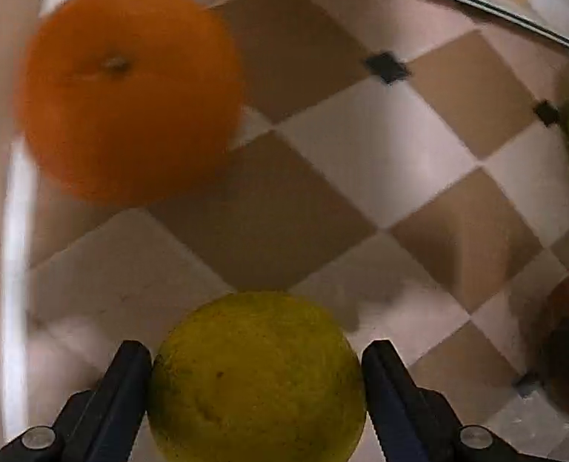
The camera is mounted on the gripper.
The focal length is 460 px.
The surface at (456, 9) and the surface at (132, 118) are 14.5 cm apart.
The camera sees the surface at (478, 377) at a depth of 16.6 cm.
In the depth comparison of the surface at (84, 458) and the surface at (132, 118), the closer one is the surface at (84, 458).
The surface at (210, 349) sits 10.1 cm from the camera.
The range from the camera to the surface at (456, 9) is 16.6 cm.
From the viewpoint of this photo, the surface at (67, 245) is 13.2 cm away.
